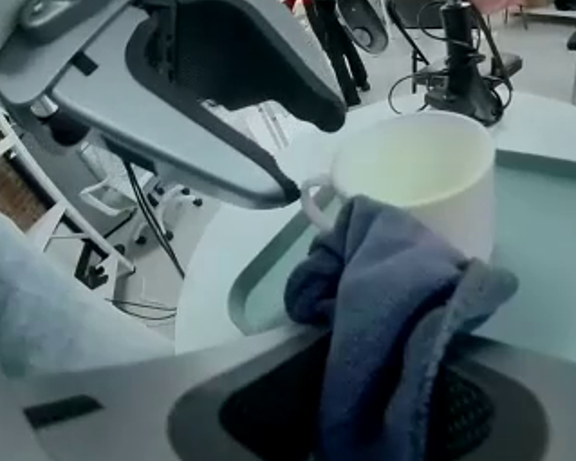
Which is nearer to the camera, would you say: the spot at column 168, row 29 or the spot at column 232, row 322?
Answer:
the spot at column 168, row 29
What's the camera depth reading for the cloth at column 392, row 270 (mm)? Roughly is fine.
Answer:
around 88 millimetres
Quick one: depth of the spot at column 217, row 333 (mm)? Roughly is fine.
Answer:
around 221 millimetres
What's the distance from my viewpoint to the spot at column 336, row 136 (mm)? Roughly is fine.
Answer:
around 356 millimetres
quick q: the spot at column 542, row 237 under 80 millimetres from the cam?
Answer:
nope
From where the camera is, is the spot at column 436, row 24 the more distant one compared to the spot at column 325, row 150?
Answer:
yep
How far are the spot at column 168, row 29 and the cloth at column 392, row 270 from each other (mm)? Roughly is fine.
Answer:
around 133 millimetres
